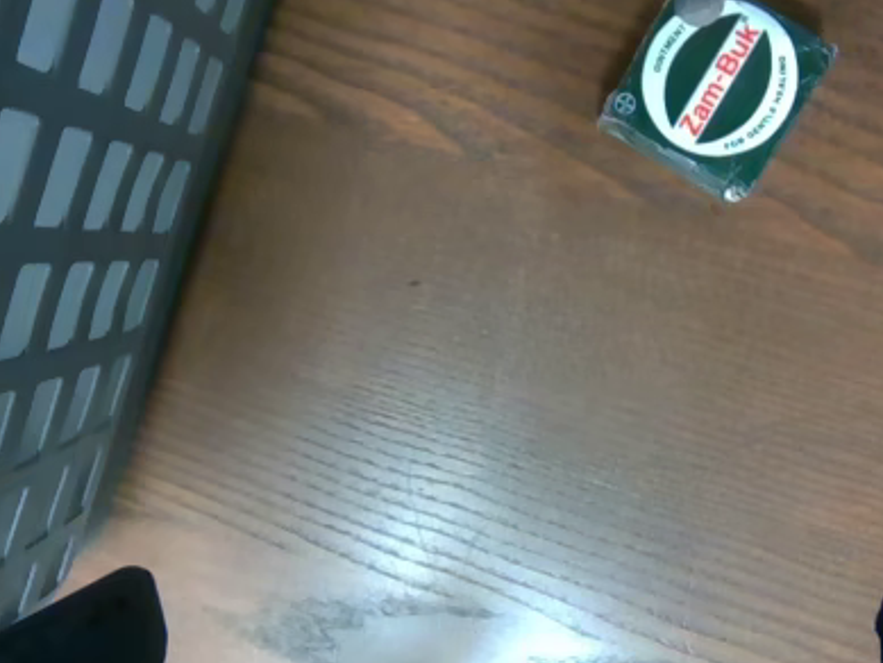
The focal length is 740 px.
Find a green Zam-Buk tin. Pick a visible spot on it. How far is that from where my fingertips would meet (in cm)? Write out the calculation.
Where the fingertips would meet: pixel (506, 614), depth ≈ 9.5 cm
Green Zam-Buk tin: pixel (727, 69), depth ≈ 26.3 cm
Forward = object depth - fingertip depth = 26.3 - 9.5 = 16.8 cm
Right of the fingertips ≈ 7.7 cm
Down from the fingertips ≈ -13.6 cm
Straight-line distance = sqrt(forward^2 + right^2 + down^2) = sqrt(16.8^2 + 7.7^2 + (-13.6)^2) = 22.9 cm
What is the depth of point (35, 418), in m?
0.21
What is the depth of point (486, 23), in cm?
29.2
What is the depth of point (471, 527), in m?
0.31
